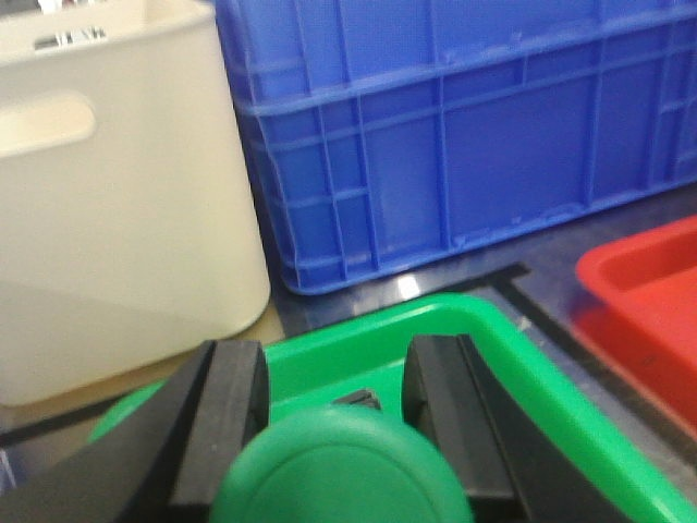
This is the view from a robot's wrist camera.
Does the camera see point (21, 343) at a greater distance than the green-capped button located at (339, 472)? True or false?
True
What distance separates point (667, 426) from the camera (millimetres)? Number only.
293
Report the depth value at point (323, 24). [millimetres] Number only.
354
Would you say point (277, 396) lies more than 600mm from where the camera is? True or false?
False
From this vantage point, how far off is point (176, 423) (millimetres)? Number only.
84
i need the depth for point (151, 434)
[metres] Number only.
0.080
